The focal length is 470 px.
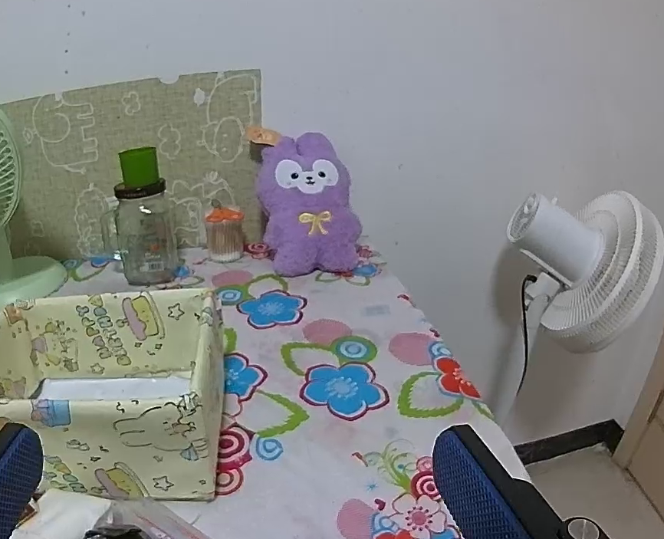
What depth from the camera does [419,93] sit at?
747 millimetres

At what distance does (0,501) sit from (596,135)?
1.051m

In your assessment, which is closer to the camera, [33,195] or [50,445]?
[50,445]

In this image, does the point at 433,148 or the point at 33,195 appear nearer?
the point at 33,195

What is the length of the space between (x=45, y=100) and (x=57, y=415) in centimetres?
58.9

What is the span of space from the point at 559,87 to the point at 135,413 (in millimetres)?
894

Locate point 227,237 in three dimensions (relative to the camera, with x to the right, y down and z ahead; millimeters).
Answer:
(-154, -48, 685)

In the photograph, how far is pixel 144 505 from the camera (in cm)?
27.0

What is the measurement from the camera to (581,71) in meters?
0.788

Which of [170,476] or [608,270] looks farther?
[608,270]

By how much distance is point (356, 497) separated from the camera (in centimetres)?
31.1

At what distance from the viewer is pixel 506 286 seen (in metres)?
0.931

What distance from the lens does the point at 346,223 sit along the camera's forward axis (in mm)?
664

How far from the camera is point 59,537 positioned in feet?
0.689

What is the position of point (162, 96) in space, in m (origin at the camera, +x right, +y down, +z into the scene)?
(-0.250, -0.271, 0.661)

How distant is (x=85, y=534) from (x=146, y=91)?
633mm

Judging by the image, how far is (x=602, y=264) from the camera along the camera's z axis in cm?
68.5

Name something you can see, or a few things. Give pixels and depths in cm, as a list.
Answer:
- white floor fan [586, 267]: 70.6 cm
- purple plush rabbit [310, 206]: 64.9 cm
- yellow cartoon-print fabric box [95, 421]: 25.0 cm
